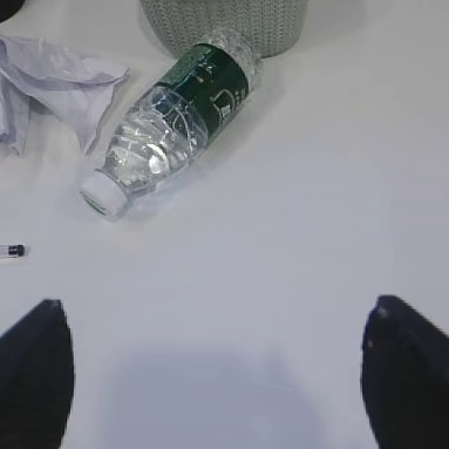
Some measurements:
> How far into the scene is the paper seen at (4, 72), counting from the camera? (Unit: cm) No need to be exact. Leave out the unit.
45
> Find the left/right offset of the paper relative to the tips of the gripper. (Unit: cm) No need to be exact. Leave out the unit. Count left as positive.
16
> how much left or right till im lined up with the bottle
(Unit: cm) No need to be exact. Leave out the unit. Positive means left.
2
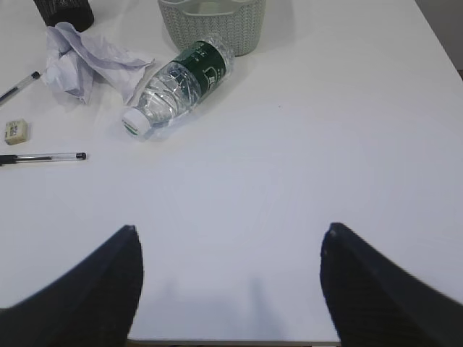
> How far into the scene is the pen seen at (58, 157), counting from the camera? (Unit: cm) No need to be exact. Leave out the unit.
43
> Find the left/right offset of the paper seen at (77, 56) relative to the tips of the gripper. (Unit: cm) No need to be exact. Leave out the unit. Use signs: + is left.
19
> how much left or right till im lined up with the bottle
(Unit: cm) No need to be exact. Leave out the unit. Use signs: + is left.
4
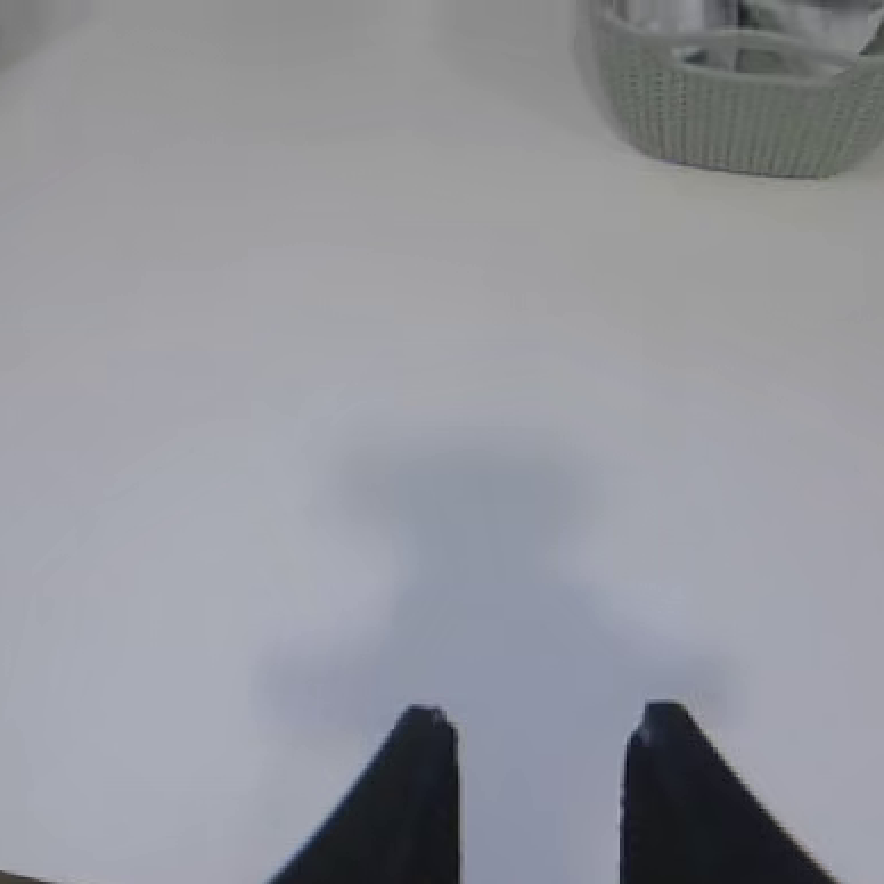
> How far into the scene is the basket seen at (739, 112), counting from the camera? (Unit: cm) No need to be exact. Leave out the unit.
47
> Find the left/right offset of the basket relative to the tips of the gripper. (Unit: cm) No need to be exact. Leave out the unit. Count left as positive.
-9
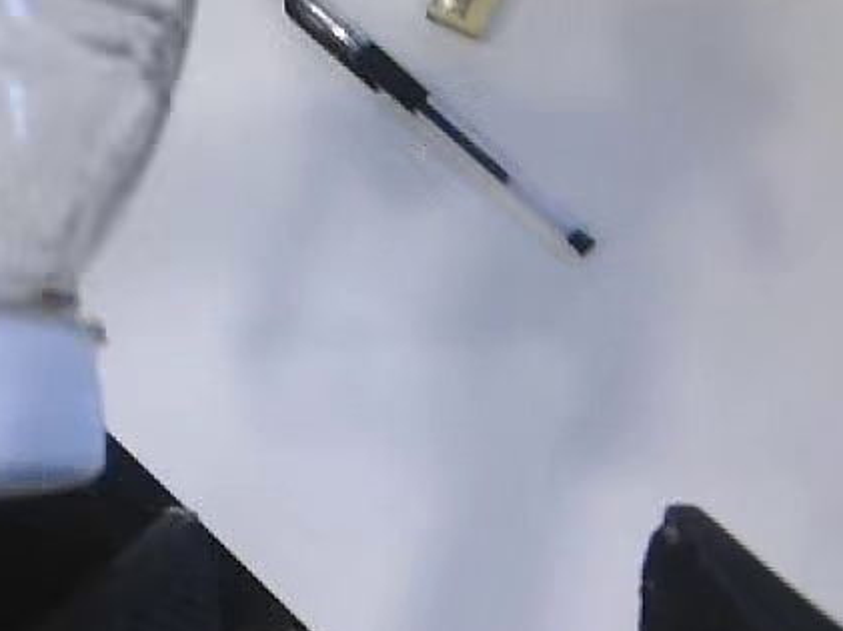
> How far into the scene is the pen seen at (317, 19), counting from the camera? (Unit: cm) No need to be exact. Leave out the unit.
37
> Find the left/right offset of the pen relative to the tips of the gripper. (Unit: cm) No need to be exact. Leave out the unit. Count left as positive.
3
